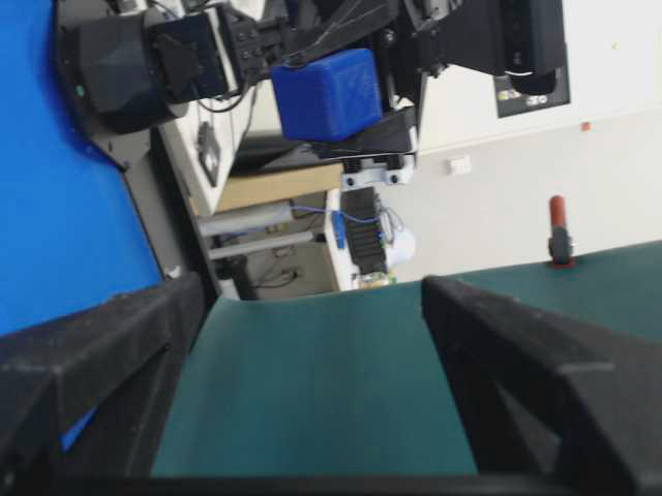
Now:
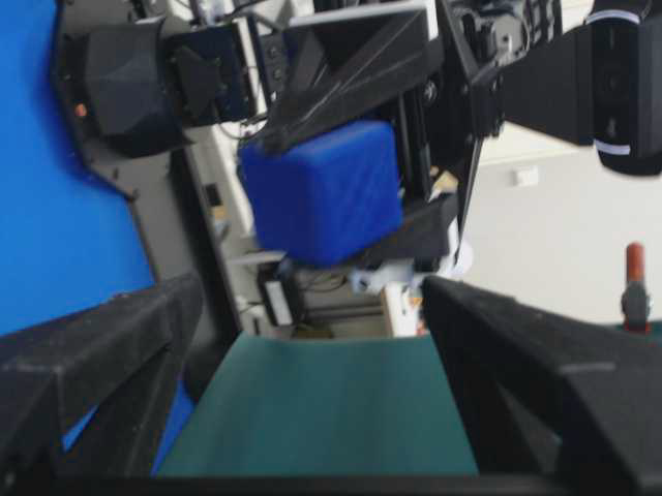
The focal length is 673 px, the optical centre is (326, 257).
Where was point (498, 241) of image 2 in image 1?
[438, 227]
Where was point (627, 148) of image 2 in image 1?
[529, 72]
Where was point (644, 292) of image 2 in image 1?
[567, 235]
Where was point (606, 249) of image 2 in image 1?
[537, 228]
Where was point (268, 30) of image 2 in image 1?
[235, 18]
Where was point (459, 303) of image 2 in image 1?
on the gripper
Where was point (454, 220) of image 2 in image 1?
[413, 127]
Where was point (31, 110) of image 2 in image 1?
[40, 90]
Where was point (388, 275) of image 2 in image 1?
[368, 175]
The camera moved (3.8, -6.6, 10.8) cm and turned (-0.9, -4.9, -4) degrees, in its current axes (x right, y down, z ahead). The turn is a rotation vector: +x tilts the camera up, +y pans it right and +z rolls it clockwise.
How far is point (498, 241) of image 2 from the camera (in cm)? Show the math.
In image 1: (438, 227)
Lens distortion: small
Corrected for the turn = (438, 227) rotated by (0.9, 4.9, 4) degrees = (500, 226)
Disparity in y = 226 - 241 = -15 px
Pixels from centre = 226 - 257 = -31 px
Depth = (focal length * move down - pixels from centre * move ahead) / disparity = (673 * (-6.6) - (-31) * 10.8) / (-15) = (-4441.8 - (-334.8)) / (-15) = -4107 / (-15) = 273.8 cm
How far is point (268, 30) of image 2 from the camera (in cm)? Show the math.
In image 1: (235, 18)
Lens distortion: small
Corrected for the turn = (235, 18) rotated by (0.9, 4.9, 4) degrees = (310, 4)
Disparity in x = 310 - 268 = 42 px
Pixels from centre = 310 - 326 = -16 px
Depth = (focal length * move right - pixels from centre * move ahead) / disparity = (673 * 3.8 - (-16) * 10.8) / 42 = (2557.4 - (-172.8)) / 42 = 2730.2 / 42 = 65.0 cm
